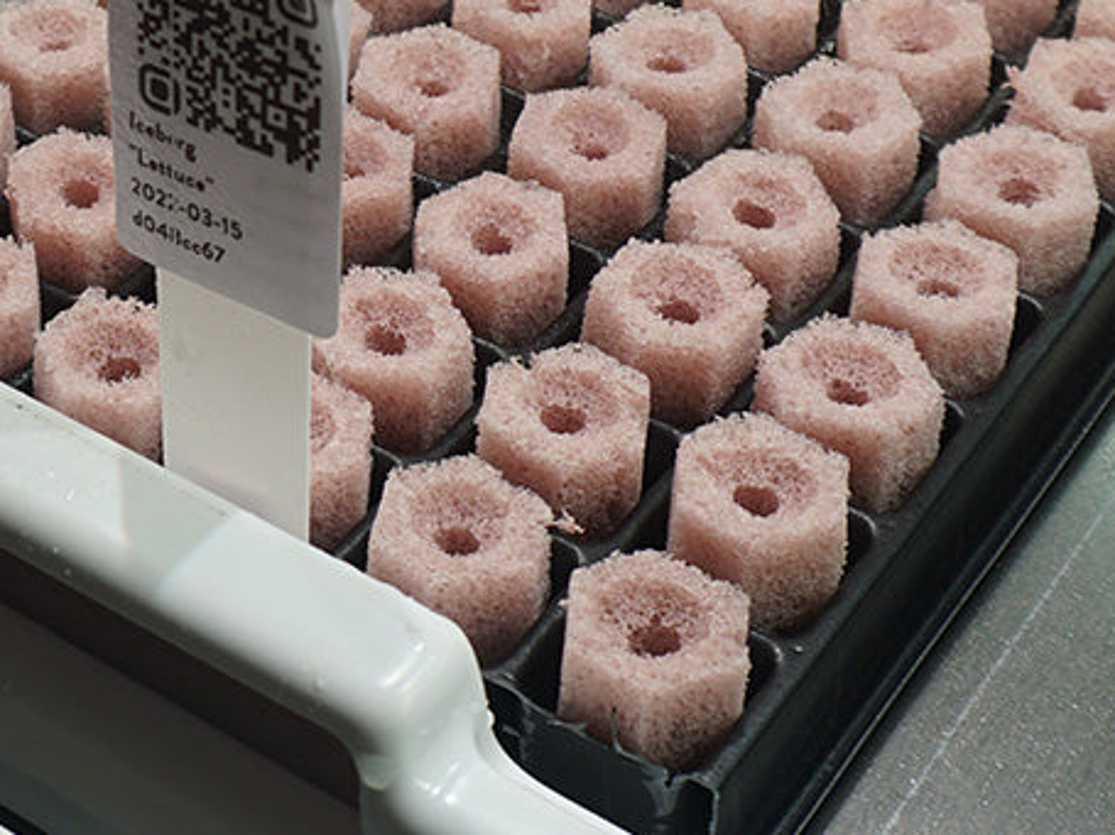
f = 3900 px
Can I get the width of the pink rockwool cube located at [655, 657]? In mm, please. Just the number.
32
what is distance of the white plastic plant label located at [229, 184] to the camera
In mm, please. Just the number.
568
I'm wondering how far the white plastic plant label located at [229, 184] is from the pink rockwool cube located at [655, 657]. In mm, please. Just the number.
109
